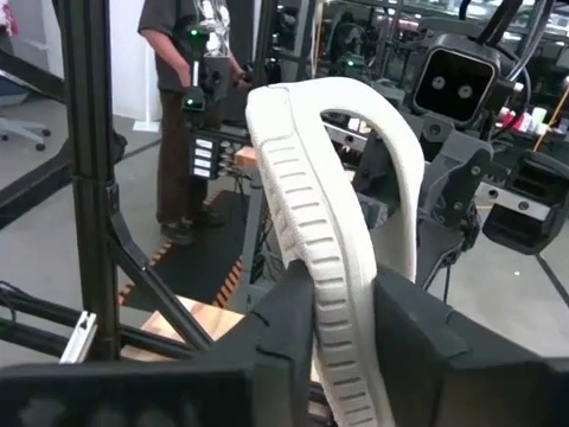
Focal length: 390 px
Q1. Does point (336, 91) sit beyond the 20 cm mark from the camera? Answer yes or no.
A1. no

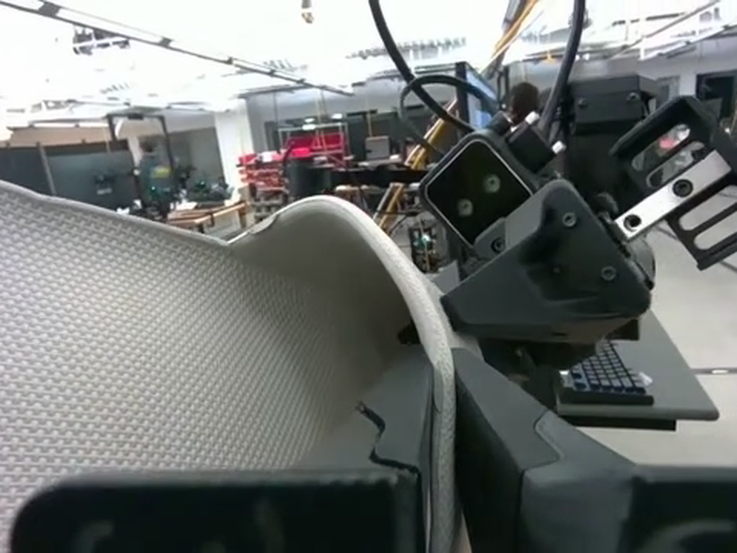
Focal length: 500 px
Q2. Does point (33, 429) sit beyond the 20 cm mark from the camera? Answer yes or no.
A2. no

